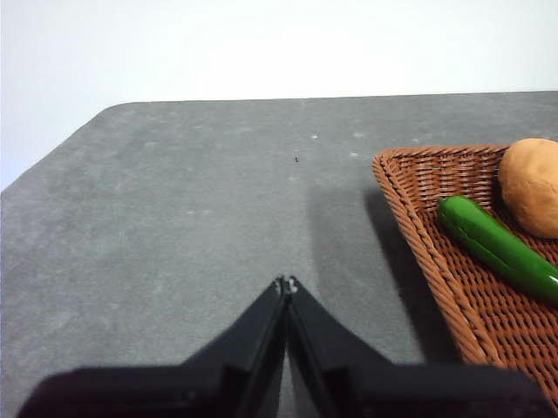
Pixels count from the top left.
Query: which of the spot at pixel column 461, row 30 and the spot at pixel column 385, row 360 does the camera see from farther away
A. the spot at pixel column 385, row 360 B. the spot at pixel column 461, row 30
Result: B
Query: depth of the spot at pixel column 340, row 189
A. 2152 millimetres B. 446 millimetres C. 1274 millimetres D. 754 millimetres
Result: B
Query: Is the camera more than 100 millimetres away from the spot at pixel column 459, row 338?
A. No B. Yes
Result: B
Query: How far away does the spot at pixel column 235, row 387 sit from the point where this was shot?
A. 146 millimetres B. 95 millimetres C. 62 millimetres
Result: C
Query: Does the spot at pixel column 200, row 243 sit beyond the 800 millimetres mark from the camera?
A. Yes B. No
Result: B
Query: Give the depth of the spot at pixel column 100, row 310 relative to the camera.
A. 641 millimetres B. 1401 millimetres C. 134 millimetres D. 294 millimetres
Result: D
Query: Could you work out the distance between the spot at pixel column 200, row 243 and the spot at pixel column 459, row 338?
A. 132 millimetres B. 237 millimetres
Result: B
